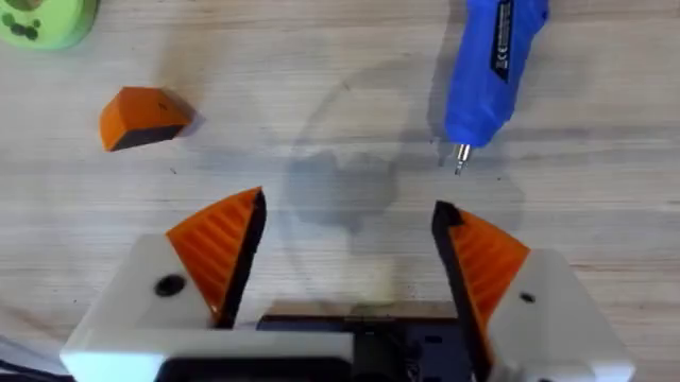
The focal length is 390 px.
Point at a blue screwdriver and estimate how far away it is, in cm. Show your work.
Location: (504, 24)
Edges: (452, 77), (517, 90)
Span in pixels = √((517 - 452)² + (90 - 77)²) = 66 px
True span ≈ 4.3 cm
Depth = focal length × true span / span in pixels = 390 × 4.3 / 66 = 25.4 cm
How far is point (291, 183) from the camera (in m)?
0.32
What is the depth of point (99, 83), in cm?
31.5
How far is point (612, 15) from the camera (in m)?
0.28
